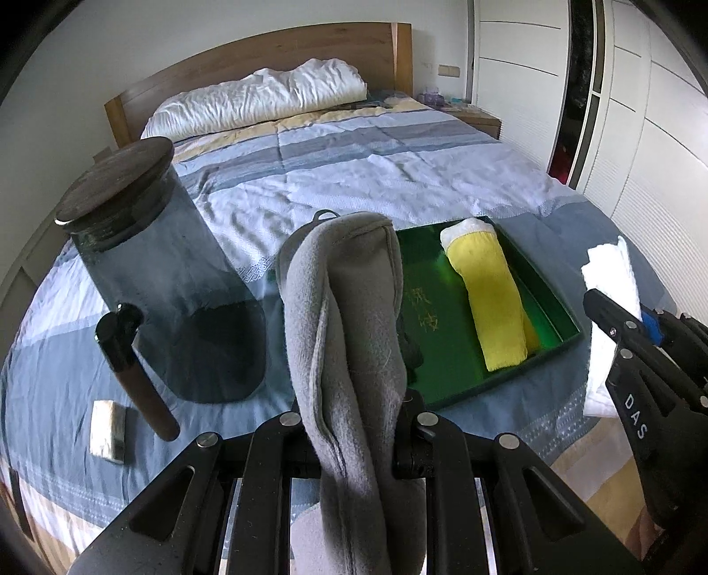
When the light grey fleece cloth seen at (x=350, y=318) and the yellow rolled towel seen at (x=491, y=292) are compared by camera distance, the farther is the yellow rolled towel.
Looking through the camera, the spot at pixel (x=364, y=421) is about 77 mm away.
Comparing how far the spot at pixel (x=421, y=92) and the spot at pixel (x=496, y=356) are from the camera, the farther is the spot at pixel (x=421, y=92).
